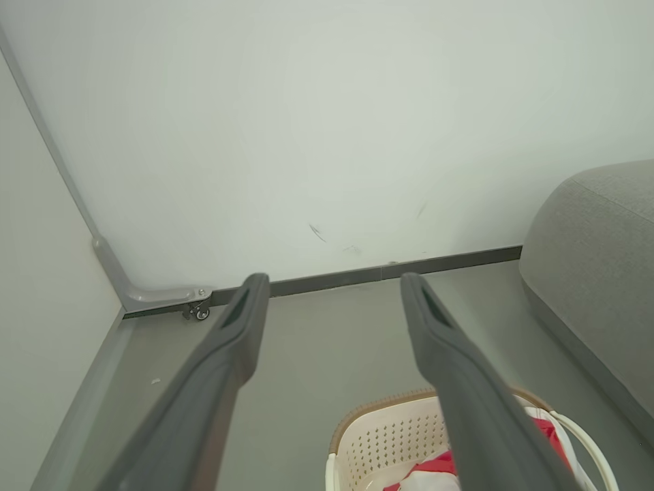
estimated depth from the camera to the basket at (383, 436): 47 centimeters
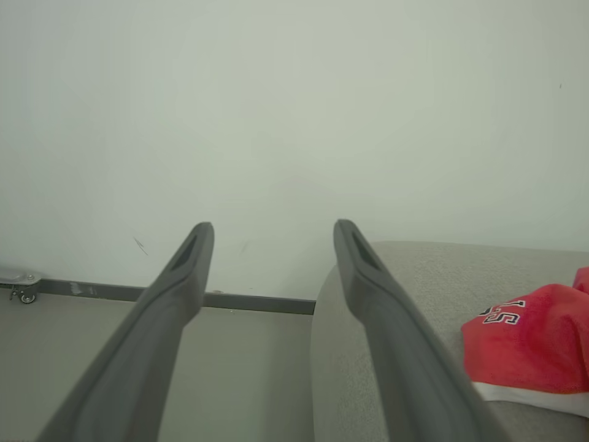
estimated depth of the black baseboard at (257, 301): 82 centimeters
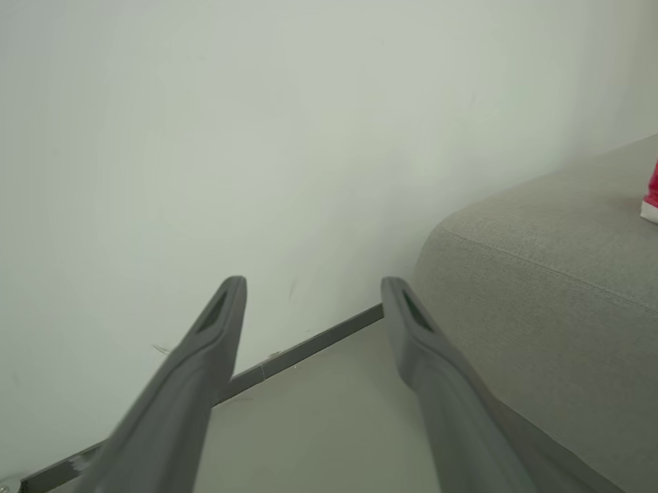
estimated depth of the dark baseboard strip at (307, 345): 79 centimeters
